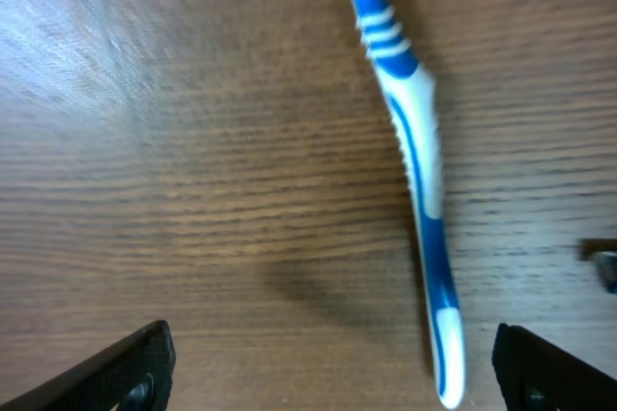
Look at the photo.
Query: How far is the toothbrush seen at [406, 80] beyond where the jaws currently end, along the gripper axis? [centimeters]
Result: about 1.7 cm
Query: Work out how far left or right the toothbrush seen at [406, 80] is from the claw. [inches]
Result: 0.6 in to the right
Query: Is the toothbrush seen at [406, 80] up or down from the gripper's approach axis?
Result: up
